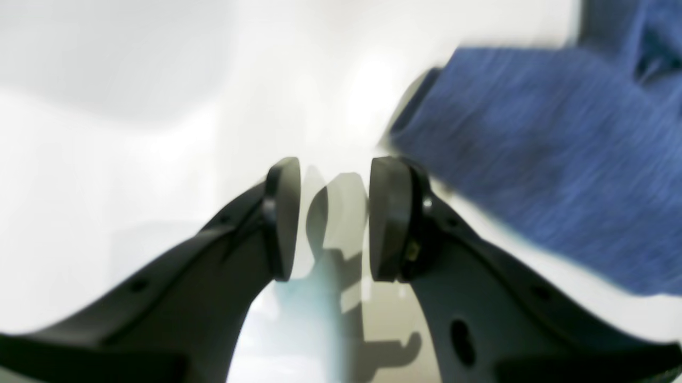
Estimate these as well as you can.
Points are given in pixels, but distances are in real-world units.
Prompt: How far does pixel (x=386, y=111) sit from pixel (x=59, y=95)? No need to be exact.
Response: 6 in

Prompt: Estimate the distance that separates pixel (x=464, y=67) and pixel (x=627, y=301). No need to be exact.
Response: 7 in

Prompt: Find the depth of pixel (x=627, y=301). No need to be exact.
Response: 7 in

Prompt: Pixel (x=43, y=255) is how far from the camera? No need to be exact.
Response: 5 in

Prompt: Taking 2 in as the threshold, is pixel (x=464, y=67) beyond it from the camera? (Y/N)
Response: Y

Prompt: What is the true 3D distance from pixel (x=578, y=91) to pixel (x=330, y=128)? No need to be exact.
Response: 5 in

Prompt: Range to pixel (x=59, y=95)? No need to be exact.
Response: 5 in

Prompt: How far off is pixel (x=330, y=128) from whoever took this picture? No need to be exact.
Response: 6 in

